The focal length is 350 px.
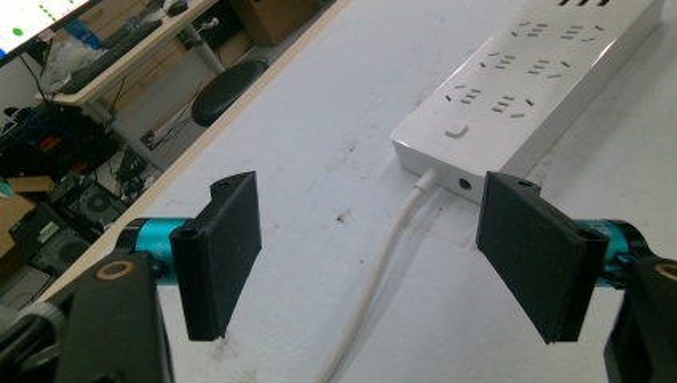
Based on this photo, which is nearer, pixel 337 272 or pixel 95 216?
pixel 337 272

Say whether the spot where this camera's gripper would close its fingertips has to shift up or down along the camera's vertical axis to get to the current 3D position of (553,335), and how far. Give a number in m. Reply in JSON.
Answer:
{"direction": "down", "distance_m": 0.025}

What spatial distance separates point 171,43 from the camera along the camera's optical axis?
1.76 meters

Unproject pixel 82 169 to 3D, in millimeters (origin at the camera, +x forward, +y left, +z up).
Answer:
(2154, 1608, 136)

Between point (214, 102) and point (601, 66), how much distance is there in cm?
108.4

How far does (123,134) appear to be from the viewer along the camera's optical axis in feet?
4.93

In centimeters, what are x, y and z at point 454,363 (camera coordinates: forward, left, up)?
(17.2, -5.8, -8.5)

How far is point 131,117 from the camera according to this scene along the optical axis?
163.9 cm

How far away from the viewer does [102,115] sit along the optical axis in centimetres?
145.3

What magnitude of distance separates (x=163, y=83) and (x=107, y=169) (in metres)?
0.82

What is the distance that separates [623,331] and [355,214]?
0.20 metres

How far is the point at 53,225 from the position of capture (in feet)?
3.97

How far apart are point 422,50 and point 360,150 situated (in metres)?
0.15

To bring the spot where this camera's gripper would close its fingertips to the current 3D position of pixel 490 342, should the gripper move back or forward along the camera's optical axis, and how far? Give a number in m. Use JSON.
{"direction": "forward", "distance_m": 0.058}

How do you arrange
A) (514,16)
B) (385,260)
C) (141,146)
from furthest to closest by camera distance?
(141,146)
(514,16)
(385,260)

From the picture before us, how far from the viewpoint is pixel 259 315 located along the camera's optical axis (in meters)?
0.24

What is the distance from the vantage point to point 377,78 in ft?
1.22

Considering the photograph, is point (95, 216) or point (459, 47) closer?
point (459, 47)

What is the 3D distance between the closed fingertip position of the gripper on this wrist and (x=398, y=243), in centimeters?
12.1

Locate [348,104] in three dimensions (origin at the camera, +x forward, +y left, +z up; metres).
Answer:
(0.360, -0.010, 0.091)

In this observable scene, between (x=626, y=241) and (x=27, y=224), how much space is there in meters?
1.72

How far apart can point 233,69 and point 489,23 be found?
1059 millimetres

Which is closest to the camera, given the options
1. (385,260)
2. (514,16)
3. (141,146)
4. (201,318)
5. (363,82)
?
(201,318)

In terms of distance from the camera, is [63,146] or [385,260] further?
[63,146]

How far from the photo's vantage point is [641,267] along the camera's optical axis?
0.07m

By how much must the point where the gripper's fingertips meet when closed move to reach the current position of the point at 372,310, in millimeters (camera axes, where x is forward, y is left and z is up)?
(93, -11, -64)

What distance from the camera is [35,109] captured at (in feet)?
6.44
